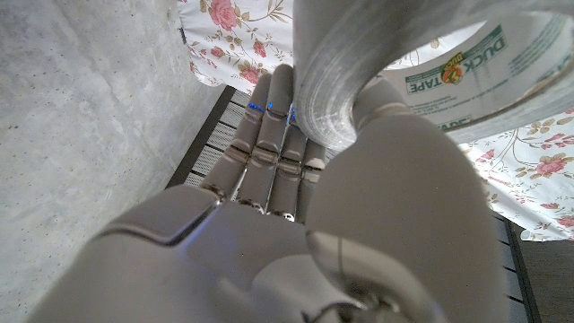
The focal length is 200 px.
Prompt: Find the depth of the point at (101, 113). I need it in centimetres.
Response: 61.5

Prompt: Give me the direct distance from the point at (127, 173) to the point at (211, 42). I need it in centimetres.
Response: 60.6

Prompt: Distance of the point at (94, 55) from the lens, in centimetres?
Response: 53.4

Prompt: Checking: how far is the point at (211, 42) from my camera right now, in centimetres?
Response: 61.8

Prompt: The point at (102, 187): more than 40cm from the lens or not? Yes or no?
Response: Yes.

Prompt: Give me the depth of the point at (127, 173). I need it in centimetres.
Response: 82.2

